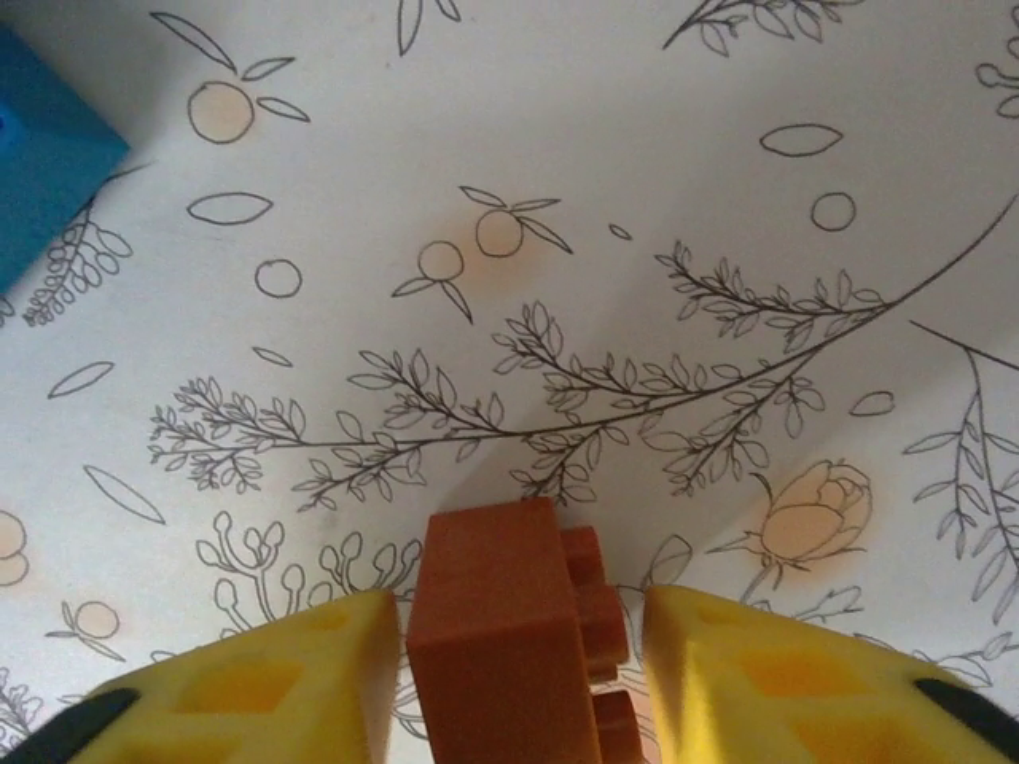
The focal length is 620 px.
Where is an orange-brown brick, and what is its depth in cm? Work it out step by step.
Pixel: (515, 629)
Endpoints: (410, 654), (623, 626)
Apparent size = sqrt((623 - 410)^2 + (654 - 626)^2) = 215 px
True size: about 2.6 cm
Distance from the camera = focal length * true size / apparent size = 620 * 2.6 / 215 = 7.5 cm
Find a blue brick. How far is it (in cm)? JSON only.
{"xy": [58, 150], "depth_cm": 7.2}
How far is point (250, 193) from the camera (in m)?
0.08
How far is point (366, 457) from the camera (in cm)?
9.4
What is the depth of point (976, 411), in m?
0.10
